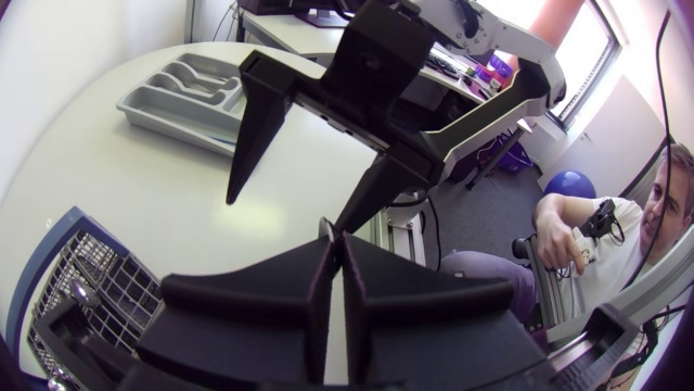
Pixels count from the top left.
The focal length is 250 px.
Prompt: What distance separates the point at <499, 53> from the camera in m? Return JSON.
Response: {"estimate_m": 1.600}

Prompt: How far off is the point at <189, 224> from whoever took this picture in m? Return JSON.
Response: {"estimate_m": 0.331}

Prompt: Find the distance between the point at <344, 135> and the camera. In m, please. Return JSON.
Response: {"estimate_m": 0.583}

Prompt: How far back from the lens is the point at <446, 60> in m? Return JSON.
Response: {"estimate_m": 1.553}

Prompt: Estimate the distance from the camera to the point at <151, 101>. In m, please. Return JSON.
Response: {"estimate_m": 0.428}

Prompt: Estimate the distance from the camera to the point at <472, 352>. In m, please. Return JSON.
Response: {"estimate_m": 0.031}

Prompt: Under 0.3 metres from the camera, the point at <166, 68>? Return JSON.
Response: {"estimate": false}

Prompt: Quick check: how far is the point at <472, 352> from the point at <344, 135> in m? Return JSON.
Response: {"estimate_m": 0.568}

